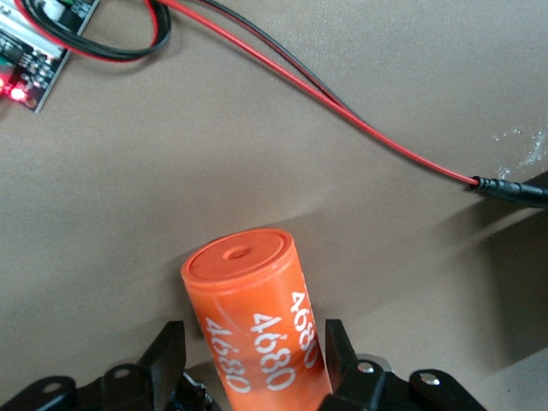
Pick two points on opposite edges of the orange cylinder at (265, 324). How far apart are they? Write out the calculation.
Real size ~ 4.3 cm
Opposite edges: (207, 340), (312, 312)
Apparent size = sqrt((312 - 207)**2 + (340 - 312)**2) = 109 px
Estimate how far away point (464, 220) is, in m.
0.175
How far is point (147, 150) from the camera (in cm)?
13.8
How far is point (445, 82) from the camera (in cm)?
15.3
